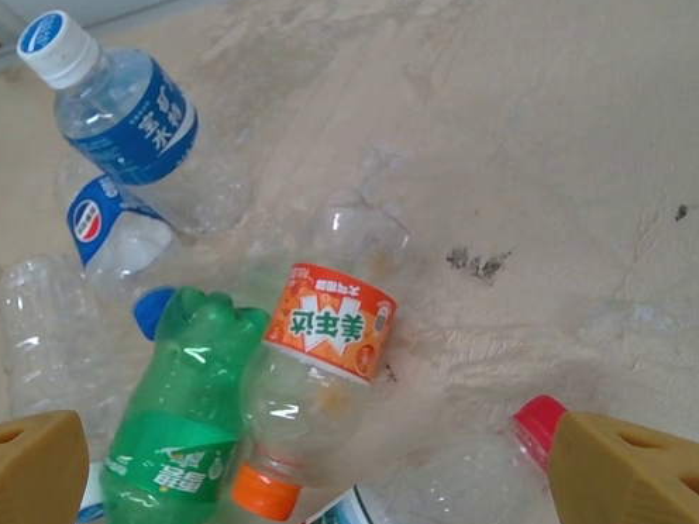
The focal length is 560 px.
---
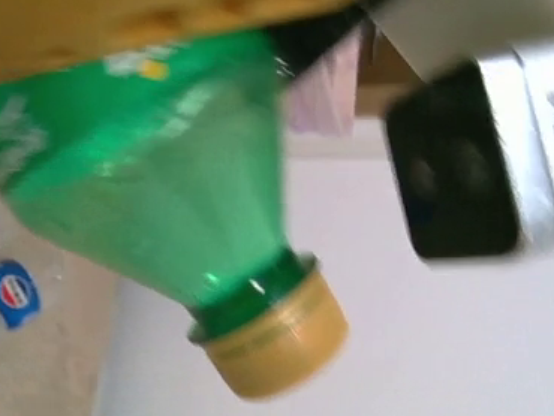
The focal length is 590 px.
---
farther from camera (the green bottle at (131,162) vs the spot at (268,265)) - The spot at (268,265)
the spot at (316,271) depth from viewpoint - 13 centimetres
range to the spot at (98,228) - 10 centimetres
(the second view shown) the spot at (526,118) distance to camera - 12 centimetres
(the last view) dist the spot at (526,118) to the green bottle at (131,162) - 8 centimetres
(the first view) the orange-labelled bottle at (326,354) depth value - 25 centimetres
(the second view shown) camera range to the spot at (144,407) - 76 centimetres
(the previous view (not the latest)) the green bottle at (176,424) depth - 27 centimetres
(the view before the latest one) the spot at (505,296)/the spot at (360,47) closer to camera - The spot at (505,296)
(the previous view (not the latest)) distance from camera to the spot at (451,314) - 30 centimetres
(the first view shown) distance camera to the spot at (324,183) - 36 centimetres
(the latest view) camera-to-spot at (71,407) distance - 63 centimetres
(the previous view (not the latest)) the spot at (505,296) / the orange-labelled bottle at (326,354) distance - 10 centimetres
